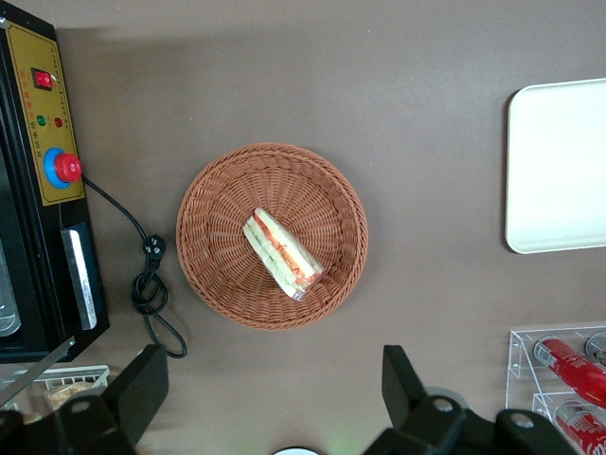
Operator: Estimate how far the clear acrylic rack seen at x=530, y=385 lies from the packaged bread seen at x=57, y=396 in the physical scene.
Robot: 86.5 cm
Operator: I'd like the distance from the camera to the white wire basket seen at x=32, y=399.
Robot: 68.3 cm
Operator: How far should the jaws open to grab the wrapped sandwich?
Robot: 5.8 cm
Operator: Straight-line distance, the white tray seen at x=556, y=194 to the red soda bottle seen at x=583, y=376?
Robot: 28.1 cm
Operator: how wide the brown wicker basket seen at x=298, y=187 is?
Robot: 29.1 cm
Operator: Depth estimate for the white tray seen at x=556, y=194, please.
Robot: 59.3 cm
